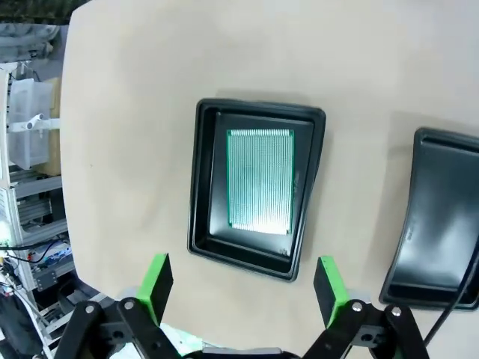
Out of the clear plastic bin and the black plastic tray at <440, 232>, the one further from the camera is the clear plastic bin.
